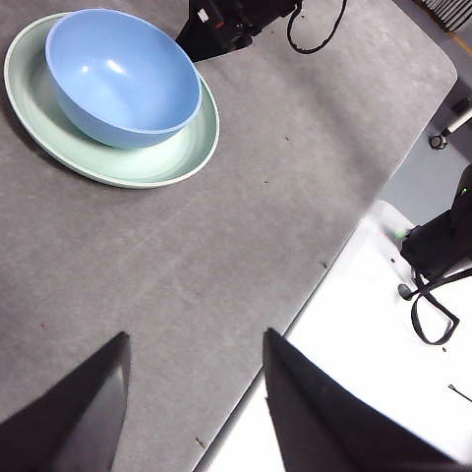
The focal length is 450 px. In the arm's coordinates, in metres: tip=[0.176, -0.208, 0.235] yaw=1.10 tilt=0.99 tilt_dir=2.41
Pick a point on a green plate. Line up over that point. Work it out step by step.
Green plate: at (167, 162)
Spot straight below the gripper: (81, 453)
Error right in the picture: about 0.046 m
Error up in the picture: about 0.254 m
Picture right, in the arm's axes = (cos(yaw), sin(yaw)) = (cos(1.10), sin(1.10)) = (0.454, 0.891)
Picture up, in the arm's axes = (-sin(yaw), cos(yaw)) = (-0.891, 0.454)
Move = error right * picture right + error up * picture up = 0.046 * (0.454, 0.891) + 0.254 * (-0.891, 0.454) = (-0.205, 0.156) m
Target = tip + move = (0.176, -0.208) + (-0.205, 0.156) = (-0.029, -0.052) m
Distance to move = sqrt((-0.205)^2 + 0.156^2) = 0.258 m
Lined up already (within 0.02 m)? 0.258 >= 0.02, so no
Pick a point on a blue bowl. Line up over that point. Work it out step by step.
Blue bowl: at (126, 84)
Spot straight below the gripper: (81, 453)
Error right in the picture: about -0.005 m (as if seen from straight overhead; perspective puts the point's pixel right of the landing spot)
Error up in the picture: about 0.333 m
Picture right, in the arm's axes = (cos(yaw), sin(yaw)) = (cos(1.10), sin(1.10)) = (0.454, 0.891)
Picture up, in the arm's axes = (-sin(yaw), cos(yaw)) = (-0.891, 0.454)
Move = error right * picture right + error up * picture up = -0.005 * (0.454, 0.891) + 0.333 * (-0.891, 0.454) = (-0.299, 0.147) m
Target = tip + move = (0.176, -0.208) + (-0.299, 0.147) = (-0.123, -0.061) m
Distance to move = sqrt((-0.299)^2 + 0.147^2) = 0.333 m
Lined up already (within 0.02 m)? 0.333 >= 0.02, so no
